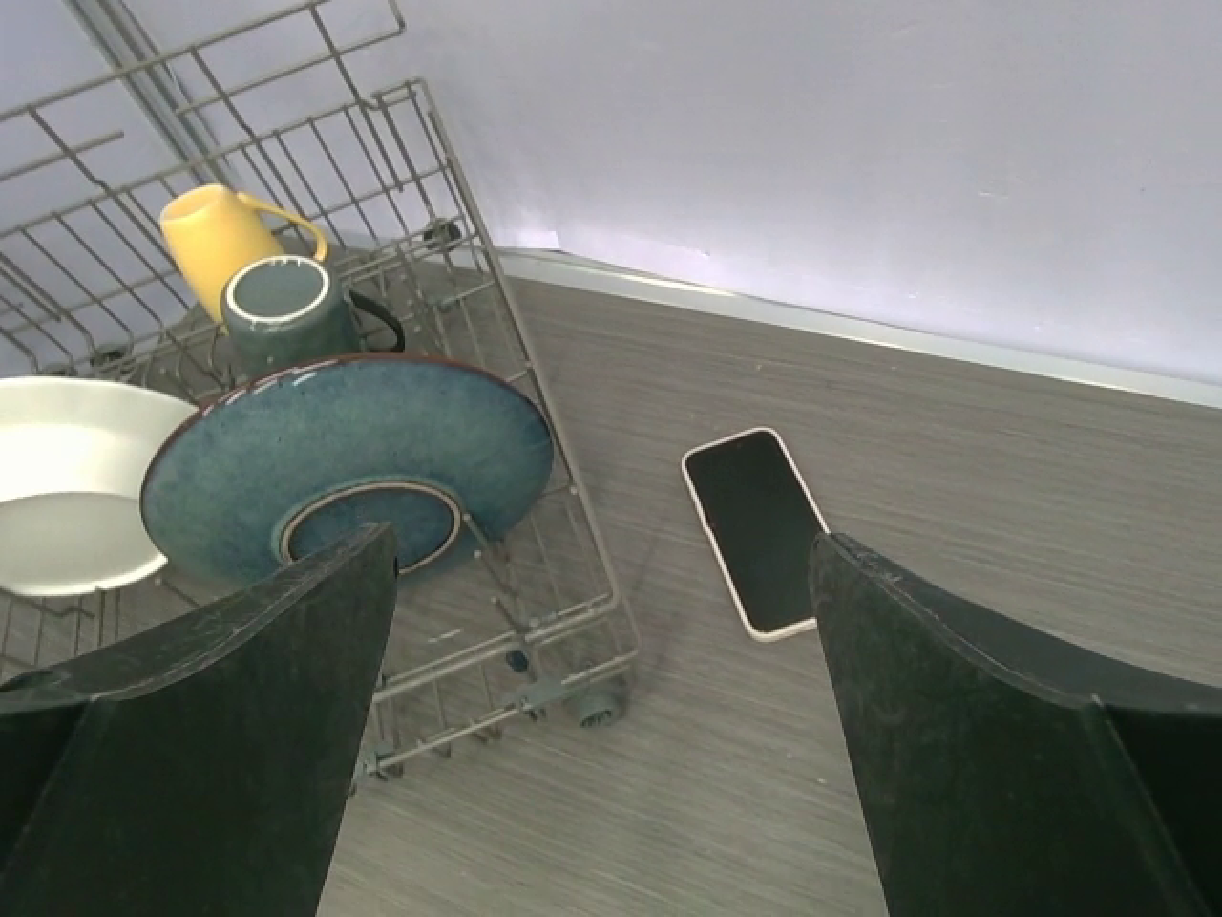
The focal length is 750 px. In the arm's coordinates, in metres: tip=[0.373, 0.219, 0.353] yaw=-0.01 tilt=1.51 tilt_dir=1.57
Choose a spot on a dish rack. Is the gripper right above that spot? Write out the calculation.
Dish rack: at (554, 631)
Going straight down, the gripper lands at: (704, 842)
Error right in the image ≈ -0.053 m
Error up in the image ≈ 0.061 m
Image right, in the arm's axes = (cos(yaw), sin(yaw)) = (cos(-0.01), sin(-0.01)) = (1.000, -0.010)
Image up, in the arm's axes = (-sin(yaw), cos(yaw)) = (0.010, 1.000)
Move = error right · image right + error up · image up = -0.053 · (1.000, -0.010) + 0.061 · (0.010, 1.000) = (-0.052, 0.062) m
Goal = tip + move = (0.373, 0.219) + (-0.052, 0.062) = (0.321, 0.281) m
Length of the move = √((-0.052)² + 0.062²) = 0.081 m
Lined up (within 0.02 m)? 0.081 ≥ 0.02, so no
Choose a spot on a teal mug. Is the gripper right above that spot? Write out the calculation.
Teal mug: at (287, 310)
Going straight down, the gripper lands at: (704, 842)
Error right in the image ≈ -0.258 m
Error up in the image ≈ 0.315 m
Image right, in the arm's axes = (cos(yaw), sin(yaw)) = (cos(-0.01), sin(-0.01)) = (1.000, -0.010)
Image up, in the arm's axes = (-sin(yaw), cos(yaw)) = (0.010, 1.000)
Move = error right · image right + error up · image up = -0.258 · (1.000, -0.010) + 0.315 · (0.010, 1.000) = (-0.255, 0.318) m
Goal = tip + move = (0.373, 0.219) + (-0.255, 0.318) = (0.118, 0.537) m
Length of the move = √((-0.255)² + 0.318²) = 0.408 m
Lined up (within 0.02 m)? 0.408 ≥ 0.02, so no
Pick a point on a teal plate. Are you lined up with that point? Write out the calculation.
Teal plate: at (319, 449)
Going straight down, the gripper lands at: (704, 842)
Error right in the image ≈ -0.152 m
Error up in the image ≈ 0.131 m
Image right, in the arm's axes = (cos(yaw), sin(yaw)) = (cos(-0.01), sin(-0.01)) = (1.000, -0.010)
Image up, in the arm's axes = (-sin(yaw), cos(yaw)) = (0.010, 1.000)
Move = error right · image right + error up · image up = -0.152 · (1.000, -0.010) + 0.131 · (0.010, 1.000) = (-0.151, 0.133) m
Goal = tip + move = (0.373, 0.219) + (-0.151, 0.133) = (0.222, 0.352) m
Length of the move = √((-0.151)² + 0.133²) = 0.201 m
Lined up (within 0.02 m)? 0.201 ≥ 0.02, so no
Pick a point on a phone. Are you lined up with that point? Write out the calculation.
Phone: at (760, 516)
Going straight down, the gripper lands at: (704, 842)
Error right in the image ≈ 0.053 m
Error up in the image ≈ 0.199 m
Image right, in the arm's axes = (cos(yaw), sin(yaw)) = (cos(-0.01), sin(-0.01)) = (1.000, -0.010)
Image up, in the arm's axes = (-sin(yaw), cos(yaw)) = (0.010, 1.000)
Move = error right · image right + error up · image up = 0.053 · (1.000, -0.010) + 0.199 · (0.010, 1.000) = (0.055, 0.198) m
Goal = tip + move = (0.373, 0.219) + (0.055, 0.198) = (0.428, 0.417) m
Length of the move = √(0.055² + 0.198²) = 0.205 m
Lined up (within 0.02 m)? 0.205 ≥ 0.02, so no
